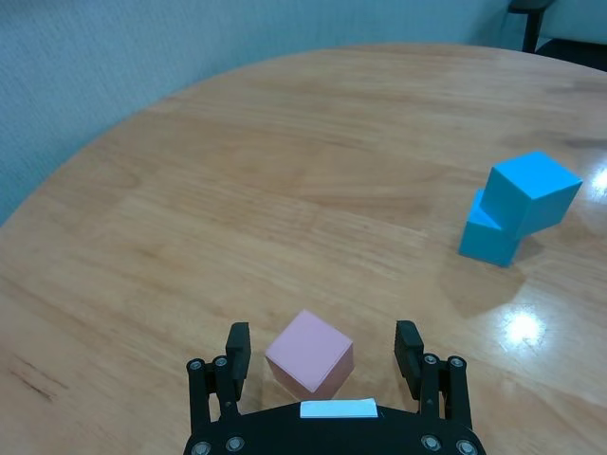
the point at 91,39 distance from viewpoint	0.368 m.
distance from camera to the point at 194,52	0.455 m.
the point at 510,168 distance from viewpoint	0.194 m.
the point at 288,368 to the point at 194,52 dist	0.422 m.
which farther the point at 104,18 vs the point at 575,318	The point at 104,18.
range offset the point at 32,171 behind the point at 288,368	0.213 m.
